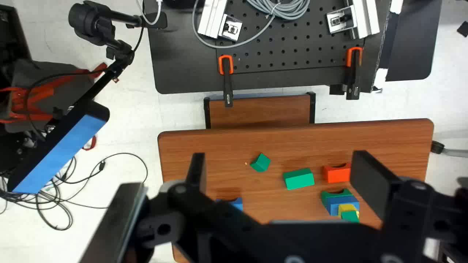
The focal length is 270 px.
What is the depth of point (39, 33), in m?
1.268
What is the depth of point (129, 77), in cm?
136.4
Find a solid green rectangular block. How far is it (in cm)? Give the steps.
Position in the image: (298, 178)
Edges: (285, 182), (313, 175)
Size in pixels = sqrt((313 - 285)**2 + (182 - 175)**2) = 29 px
Physical size ~ 6.2 cm
Distance = focal length * physical size / size in pixels = 270 * 6.2 / 29 = 57.7 cm
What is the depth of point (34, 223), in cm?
160.7
